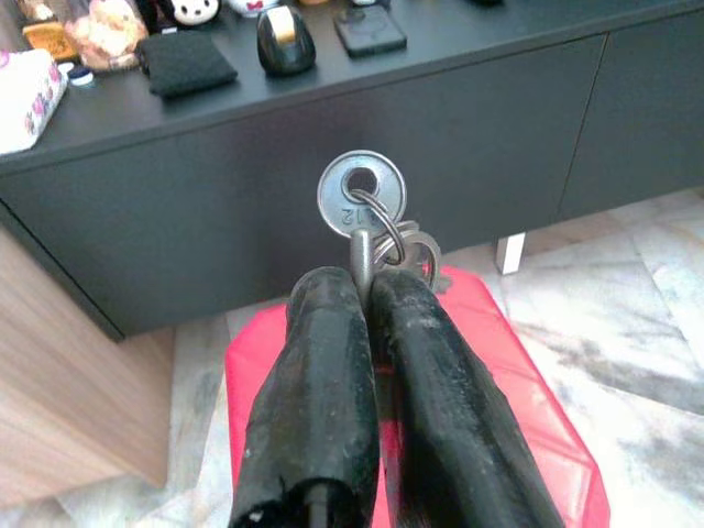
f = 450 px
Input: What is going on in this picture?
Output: A gripper with two black fingers is holding a bunch of metal keys above a red padded object, in front of a dark cabinet with assorted items on top.
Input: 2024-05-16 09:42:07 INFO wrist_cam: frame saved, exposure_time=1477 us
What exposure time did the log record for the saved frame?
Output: The log recorded an exposure time of 1477 us.
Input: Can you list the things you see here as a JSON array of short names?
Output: ["bunch of keys on a ring", "black gripper fingers", "dark grey cabinet", "red padded object", "folded dark cloth", "black computer mouse", "dark rectangular object", "white packet with pink pattern", "light wood panel", "marbled floor"]
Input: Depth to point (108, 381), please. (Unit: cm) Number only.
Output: 69.3
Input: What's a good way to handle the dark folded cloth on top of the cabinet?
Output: Pinch it gently by a folded edge and lift it straight up, so it doesn't unfold or knock the things beside it.
